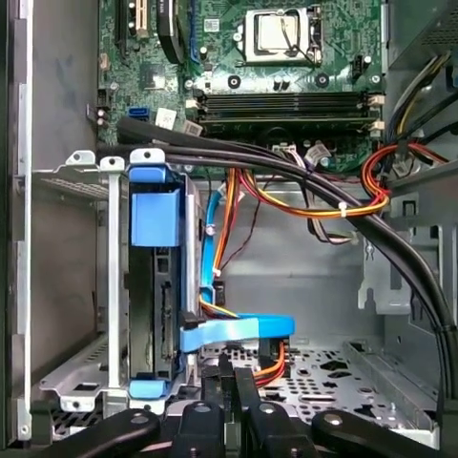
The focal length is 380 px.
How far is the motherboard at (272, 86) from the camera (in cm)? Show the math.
Actual size: about 24.4 cm
Edge pixels: (98, 86), (383, 86)
Apparent size = 383 - 98 = 285 px
Depth = focal length * actual size / apparent size = 380 * 24.4 / 285 = 32.5 cm
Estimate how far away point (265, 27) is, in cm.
31.7
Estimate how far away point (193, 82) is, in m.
0.326
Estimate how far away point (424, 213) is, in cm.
24.9
